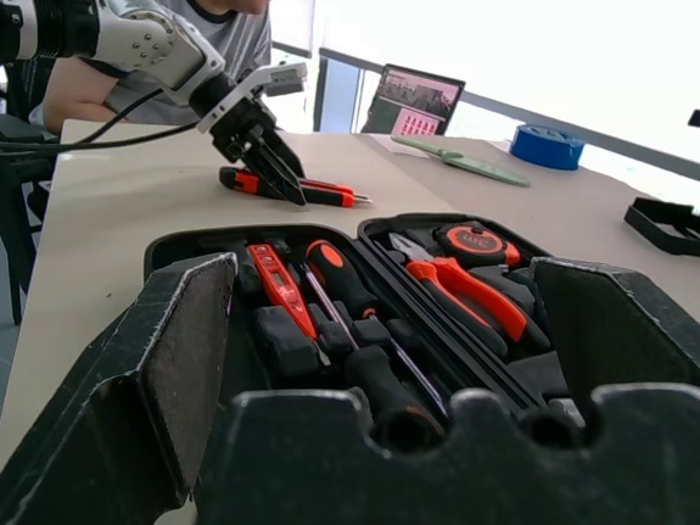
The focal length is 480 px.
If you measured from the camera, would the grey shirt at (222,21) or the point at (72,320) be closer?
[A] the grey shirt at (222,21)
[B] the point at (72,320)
[B]
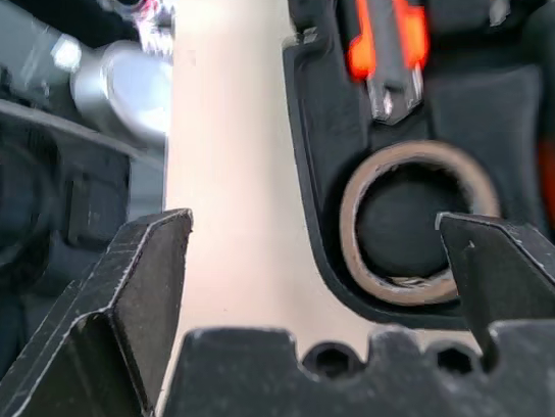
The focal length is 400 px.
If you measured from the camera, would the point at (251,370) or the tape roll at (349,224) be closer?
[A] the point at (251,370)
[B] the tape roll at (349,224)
[A]
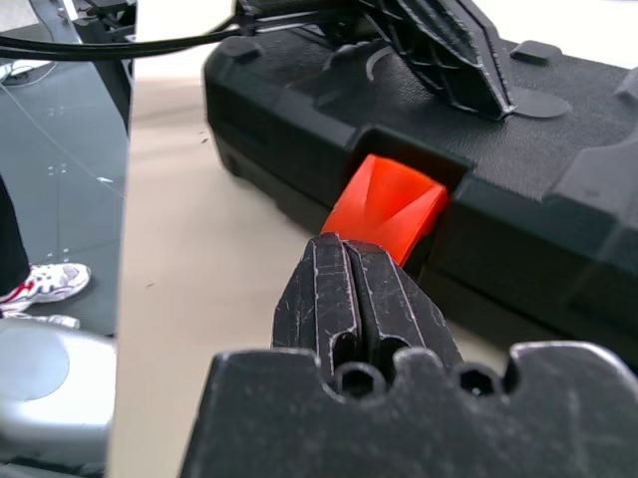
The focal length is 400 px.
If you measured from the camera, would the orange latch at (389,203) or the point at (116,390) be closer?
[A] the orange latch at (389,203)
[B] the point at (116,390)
[A]
